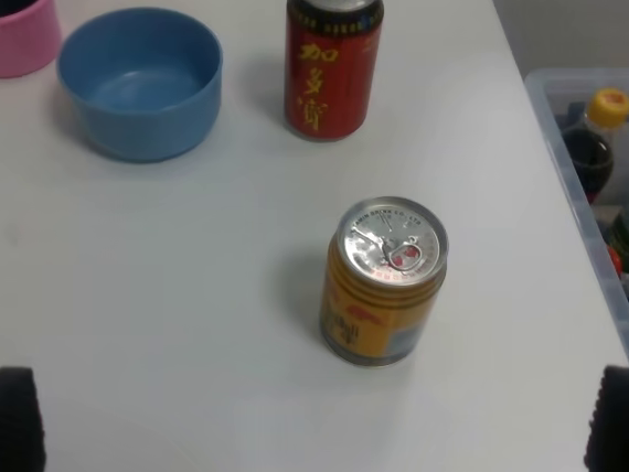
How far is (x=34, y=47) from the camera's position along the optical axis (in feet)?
1.67

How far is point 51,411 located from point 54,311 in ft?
0.22

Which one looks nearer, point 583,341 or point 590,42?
point 583,341

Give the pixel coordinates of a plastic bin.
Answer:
(614, 192)

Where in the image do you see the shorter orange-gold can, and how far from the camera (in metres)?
(385, 281), 0.334 metres

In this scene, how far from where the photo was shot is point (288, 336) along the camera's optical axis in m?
0.41

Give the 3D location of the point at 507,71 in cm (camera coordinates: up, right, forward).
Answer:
(14.1, 16.4, 57.9)

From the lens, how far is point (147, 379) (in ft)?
1.27

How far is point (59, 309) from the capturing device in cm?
41.2

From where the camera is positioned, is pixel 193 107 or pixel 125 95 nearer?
pixel 193 107

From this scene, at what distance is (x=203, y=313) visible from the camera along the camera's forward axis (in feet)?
1.37

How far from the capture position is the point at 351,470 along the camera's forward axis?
36.4 centimetres

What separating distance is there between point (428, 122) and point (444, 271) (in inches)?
8.54

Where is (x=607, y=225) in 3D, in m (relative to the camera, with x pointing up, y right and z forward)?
(0.011, 0.302, 0.697)

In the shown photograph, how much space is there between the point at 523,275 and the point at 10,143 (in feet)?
1.24

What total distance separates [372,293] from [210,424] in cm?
12.3

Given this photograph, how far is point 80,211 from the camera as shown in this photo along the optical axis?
46.0cm

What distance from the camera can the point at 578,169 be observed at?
57.0cm

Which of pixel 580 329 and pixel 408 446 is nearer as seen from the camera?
pixel 408 446
